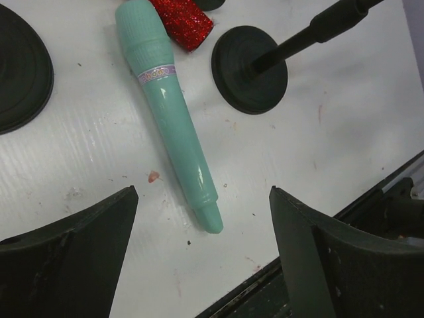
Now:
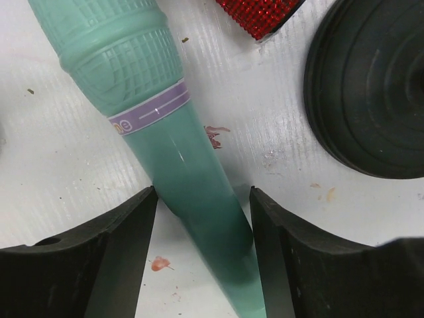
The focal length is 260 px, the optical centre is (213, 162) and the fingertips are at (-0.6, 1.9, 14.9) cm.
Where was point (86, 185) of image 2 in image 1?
[107, 121]
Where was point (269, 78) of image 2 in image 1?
[197, 69]
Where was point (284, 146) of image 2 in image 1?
[209, 100]
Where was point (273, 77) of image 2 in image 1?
[199, 69]
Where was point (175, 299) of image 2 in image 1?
[165, 205]
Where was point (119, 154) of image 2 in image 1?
[129, 103]
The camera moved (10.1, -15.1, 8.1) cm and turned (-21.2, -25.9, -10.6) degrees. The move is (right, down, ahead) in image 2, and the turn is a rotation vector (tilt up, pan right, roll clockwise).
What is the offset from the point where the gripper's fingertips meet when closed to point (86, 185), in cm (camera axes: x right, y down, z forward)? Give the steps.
Match in image 1: (107, 121)
Lens distortion: small
With the camera's turn undone = (107, 121) rotated by (21.2, 25.9, 10.6) degrees = (244, 7)
Parallax in y = 7 - 185 = -178 px
Pixels from centre = 7 - 162 = -155 px
Depth = (focal length × move down - pixels from centre × move ahead) / parallax = (260 × (-15.1) - (-155) × 8.1) / (-178) = (-3926 - (-1255.5)) / (-178) = -2670.5 / (-178) = 15.0 cm
Right of the camera = (x - centre x) × depth / focal length = (86 - 213) × 15.0 / 260 = -7.3 cm
Down from the camera = (y - centre y) × depth / focal length = (185 - 162) × 15.0 / 260 = 1.3 cm
Offset = (right, down, depth) - fingertips = (-7.3, 1.3, 15.0) - (-0.6, 1.9, 14.9) = (-6.7, -0.6, 0.1) cm
Would the fingertips close on that exact spot? no
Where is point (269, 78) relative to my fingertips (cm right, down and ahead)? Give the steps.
Match in image 1: (197, 69)
Lens distortion: small
With the camera's turn undone = (197, 69) rotated by (21.2, 25.9, 10.6) degrees = (370, -73)
Parallax in y = -73 - 78 = -151 px
Pixels from centre = -73 - 162 = -235 px
Depth = (focal length × move down - pixels from centre × move ahead) / parallax = (260 × (-15.1) - (-235) × 8.1) / (-151) = (-3926 - (-1903.5)) / (-151) = -2022.5 / (-151) = 13.4 cm
Right of the camera = (x - centre x) × depth / focal length = (269 - 213) × 13.4 / 260 = 2.9 cm
Down from the camera = (y - centre y) × depth / focal length = (78 - 162) × 13.4 / 260 = -4.3 cm
Offset = (right, down, depth) - fingertips = (2.9, -4.3, 13.4) - (-0.6, 1.9, 14.9) = (3.5, -6.2, -1.5) cm
Would the fingertips close on that exact spot? no
